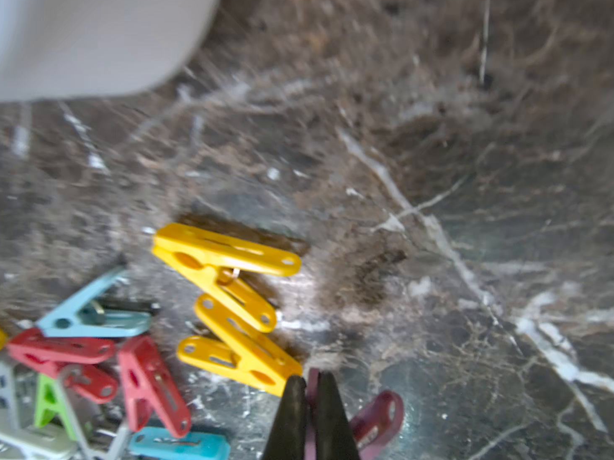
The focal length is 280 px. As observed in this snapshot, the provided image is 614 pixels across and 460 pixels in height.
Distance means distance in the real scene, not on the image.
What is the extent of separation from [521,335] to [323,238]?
0.08 m

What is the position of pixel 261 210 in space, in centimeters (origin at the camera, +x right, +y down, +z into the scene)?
(-1.7, -0.7, 10.8)

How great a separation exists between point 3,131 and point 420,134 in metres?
0.16

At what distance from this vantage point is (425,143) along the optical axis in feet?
0.29

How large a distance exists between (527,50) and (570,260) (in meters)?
0.07

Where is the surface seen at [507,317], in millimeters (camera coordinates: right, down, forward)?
(75, 31, 105)

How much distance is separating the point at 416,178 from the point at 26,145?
0.15 m

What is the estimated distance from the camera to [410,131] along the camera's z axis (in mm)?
90

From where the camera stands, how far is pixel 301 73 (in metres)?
0.09

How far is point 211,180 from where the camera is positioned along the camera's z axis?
0.11m

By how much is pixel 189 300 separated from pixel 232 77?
9.1 centimetres

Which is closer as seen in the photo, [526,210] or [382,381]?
[526,210]

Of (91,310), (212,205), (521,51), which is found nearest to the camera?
(521,51)

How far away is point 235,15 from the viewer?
0.09m

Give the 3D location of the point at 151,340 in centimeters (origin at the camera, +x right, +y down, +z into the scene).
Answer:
(-7.8, 5.2, 14.2)

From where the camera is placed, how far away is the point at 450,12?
7.8 cm

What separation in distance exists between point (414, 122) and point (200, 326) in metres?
0.12

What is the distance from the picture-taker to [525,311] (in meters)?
0.10

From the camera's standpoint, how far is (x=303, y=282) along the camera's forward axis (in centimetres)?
11.6

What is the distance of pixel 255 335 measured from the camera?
0.12 metres

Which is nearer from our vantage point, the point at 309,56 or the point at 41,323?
the point at 309,56

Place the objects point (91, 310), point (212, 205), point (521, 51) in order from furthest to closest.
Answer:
point (91, 310) > point (212, 205) > point (521, 51)

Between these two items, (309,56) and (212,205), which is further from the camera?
(212,205)
